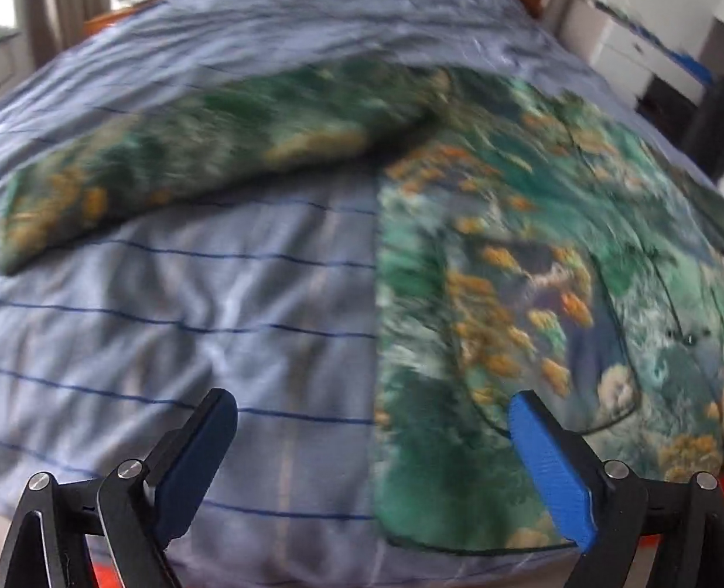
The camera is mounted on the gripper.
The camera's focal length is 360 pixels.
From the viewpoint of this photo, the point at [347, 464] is 171 mm away.
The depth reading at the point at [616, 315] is 224 mm.
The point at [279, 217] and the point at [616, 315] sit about 264 mm from each other.
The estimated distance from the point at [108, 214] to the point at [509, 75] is 712 mm.
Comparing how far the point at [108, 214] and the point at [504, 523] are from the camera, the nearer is the point at [504, 523].
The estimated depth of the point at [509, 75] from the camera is 583 mm.
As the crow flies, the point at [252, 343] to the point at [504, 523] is 166 mm.
